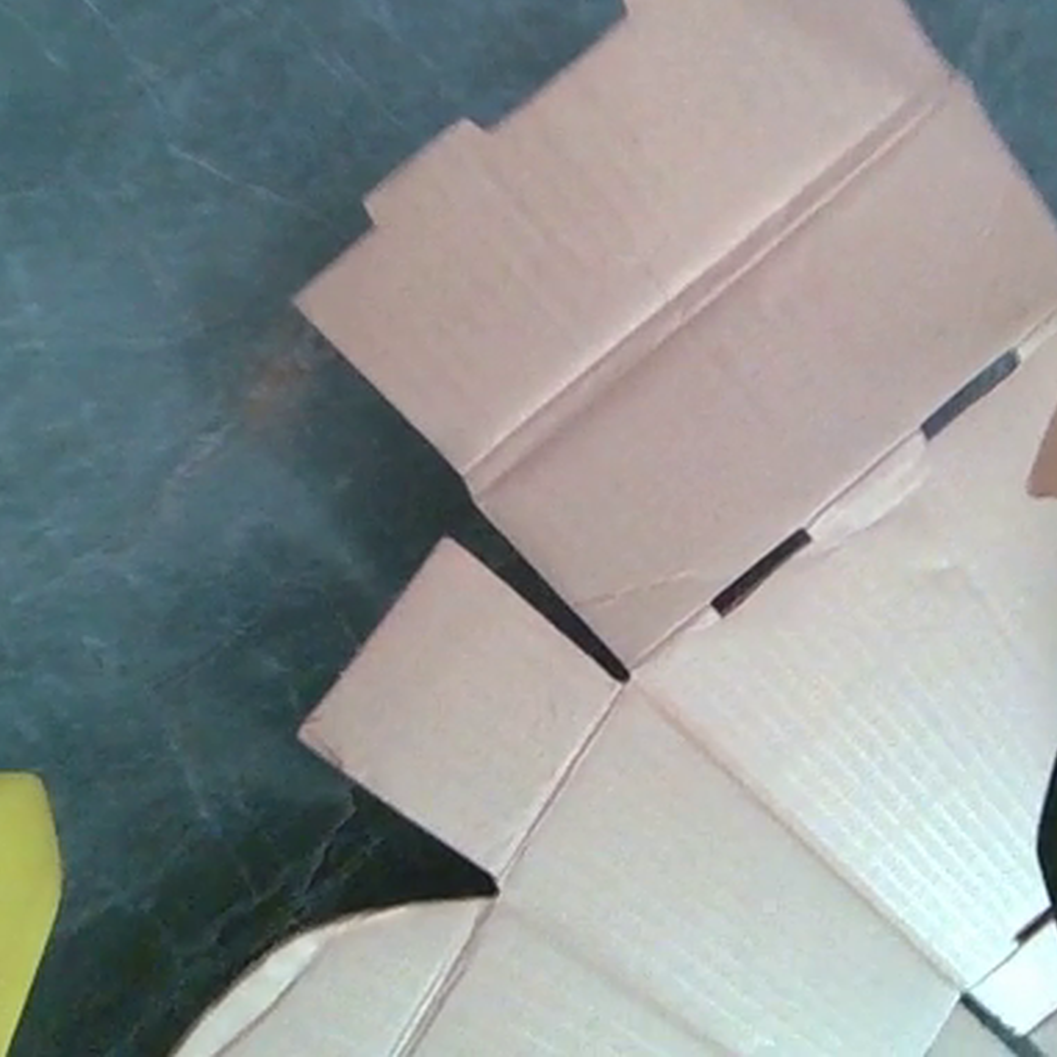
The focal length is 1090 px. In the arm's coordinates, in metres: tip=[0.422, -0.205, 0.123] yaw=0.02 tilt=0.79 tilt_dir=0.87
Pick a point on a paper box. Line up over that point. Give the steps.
Paper box: at (767, 364)
Spot straight below the gripper: (199, 664)
Gap right in the image ≈ 0.067 m
Gap up in the image ≈ 0.047 m
Image right, in the arm's axes = (cos(yaw), sin(yaw)) = (cos(0.02), sin(0.02)) = (1.000, 0.020)
Image up, in the arm's axes = (-sin(yaw), cos(yaw)) = (-0.020, 1.000)
Move = gap right * image right + gap up * image up = 0.067 * (1.000, 0.020) + 0.047 * (-0.020, 1.000) = (0.066, 0.048) m
Goal = tip + move = (0.422, -0.205) + (0.066, 0.048) = (0.488, -0.157) m
Distance to move = sqrt(0.066^2 + 0.048^2) = 0.082 m
Lined up before the move (within 0.02 m)? 0.082 >= 0.02, so no
